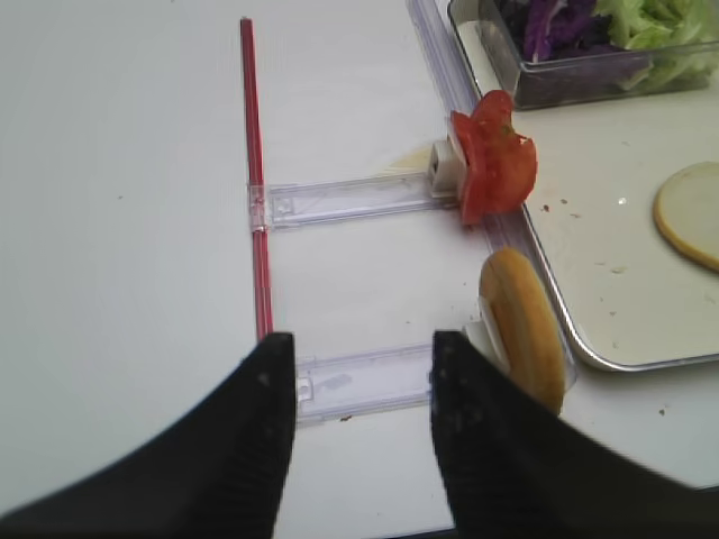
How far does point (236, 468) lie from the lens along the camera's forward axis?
69 mm

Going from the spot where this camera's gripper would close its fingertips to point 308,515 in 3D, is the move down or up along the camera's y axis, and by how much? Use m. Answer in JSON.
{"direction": "down", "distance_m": 0.119}

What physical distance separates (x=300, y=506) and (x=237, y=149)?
267 mm

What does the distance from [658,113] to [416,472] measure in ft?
1.141

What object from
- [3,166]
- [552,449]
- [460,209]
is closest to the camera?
[552,449]

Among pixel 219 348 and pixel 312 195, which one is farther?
pixel 312 195

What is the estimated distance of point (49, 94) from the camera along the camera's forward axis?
18.75 inches

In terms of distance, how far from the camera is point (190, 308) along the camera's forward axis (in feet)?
1.197

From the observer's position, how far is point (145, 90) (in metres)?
0.479

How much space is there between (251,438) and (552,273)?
12.49 inches

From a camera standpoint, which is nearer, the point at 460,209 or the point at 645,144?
the point at 460,209

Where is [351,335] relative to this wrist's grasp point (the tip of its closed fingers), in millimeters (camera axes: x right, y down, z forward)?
(-7, 31, 233)

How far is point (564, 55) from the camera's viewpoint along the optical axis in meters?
0.447

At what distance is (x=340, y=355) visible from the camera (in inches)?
13.64

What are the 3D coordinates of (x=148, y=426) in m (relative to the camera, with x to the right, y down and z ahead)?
(-0.124, 0.107, 0.324)

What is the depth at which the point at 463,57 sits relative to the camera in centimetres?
47.4

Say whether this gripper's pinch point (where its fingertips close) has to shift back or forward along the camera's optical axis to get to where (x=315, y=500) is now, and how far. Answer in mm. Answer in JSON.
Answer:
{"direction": "forward", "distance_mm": 182}

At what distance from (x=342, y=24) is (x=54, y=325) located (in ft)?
1.178

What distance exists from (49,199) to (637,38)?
1.548ft

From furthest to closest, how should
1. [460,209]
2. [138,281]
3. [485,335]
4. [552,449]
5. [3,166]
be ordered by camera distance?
[3,166]
[460,209]
[138,281]
[485,335]
[552,449]

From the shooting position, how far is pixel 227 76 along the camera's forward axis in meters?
0.487

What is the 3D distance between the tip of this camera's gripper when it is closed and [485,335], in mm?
195

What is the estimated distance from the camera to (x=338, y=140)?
1.460 feet

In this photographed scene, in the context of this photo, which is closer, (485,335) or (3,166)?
(485,335)

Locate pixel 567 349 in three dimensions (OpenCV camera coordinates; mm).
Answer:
(129, 66, 344)

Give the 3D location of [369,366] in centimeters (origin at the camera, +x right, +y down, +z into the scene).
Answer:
(0.5, 7.6, 34.2)

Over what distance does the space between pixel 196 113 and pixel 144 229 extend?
4.68 inches
